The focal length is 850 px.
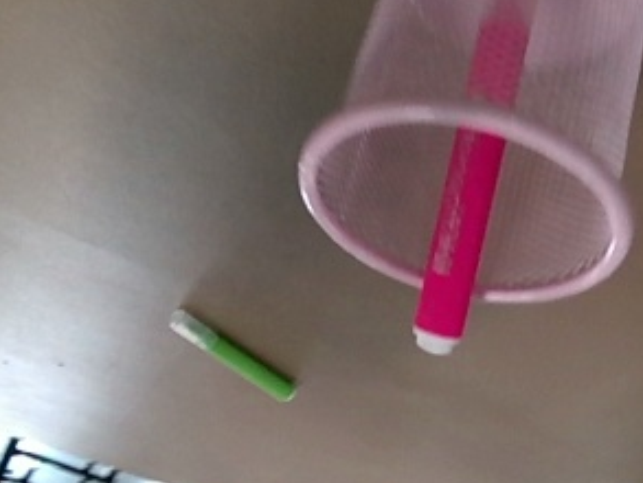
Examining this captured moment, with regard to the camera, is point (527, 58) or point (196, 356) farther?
point (196, 356)

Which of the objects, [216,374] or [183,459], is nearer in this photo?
[216,374]

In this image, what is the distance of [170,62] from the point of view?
368 millimetres

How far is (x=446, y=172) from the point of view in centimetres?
26.0

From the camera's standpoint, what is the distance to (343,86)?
0.34 meters

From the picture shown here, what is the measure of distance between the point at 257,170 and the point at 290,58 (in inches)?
3.52

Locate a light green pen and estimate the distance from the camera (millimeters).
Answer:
(233,356), 641 millimeters

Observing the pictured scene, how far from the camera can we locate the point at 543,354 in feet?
1.65

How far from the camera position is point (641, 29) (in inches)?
9.52

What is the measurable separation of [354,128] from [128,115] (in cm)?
22.8

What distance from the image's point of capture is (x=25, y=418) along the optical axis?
3.649 ft

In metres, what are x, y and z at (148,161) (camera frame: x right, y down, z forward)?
(-0.087, -0.040, 0.445)

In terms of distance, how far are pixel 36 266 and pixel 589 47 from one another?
19.46 inches

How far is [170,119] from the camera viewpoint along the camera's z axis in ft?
1.33

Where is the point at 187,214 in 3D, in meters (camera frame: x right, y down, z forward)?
(-0.073, -0.014, 0.481)

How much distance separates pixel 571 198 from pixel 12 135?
1.057 feet

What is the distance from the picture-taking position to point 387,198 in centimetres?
26.3

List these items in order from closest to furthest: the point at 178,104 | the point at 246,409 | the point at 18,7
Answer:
the point at 18,7
the point at 178,104
the point at 246,409
